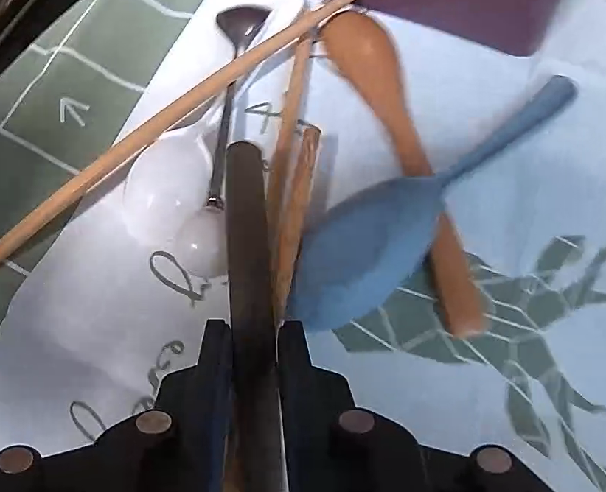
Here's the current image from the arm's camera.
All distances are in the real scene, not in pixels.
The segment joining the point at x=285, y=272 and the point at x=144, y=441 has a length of 7.3 cm.
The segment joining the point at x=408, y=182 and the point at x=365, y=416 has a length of 8.1 cm.
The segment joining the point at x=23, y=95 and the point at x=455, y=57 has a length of 18.9 cm.
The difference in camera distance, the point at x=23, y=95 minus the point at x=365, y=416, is 7.8 cm.
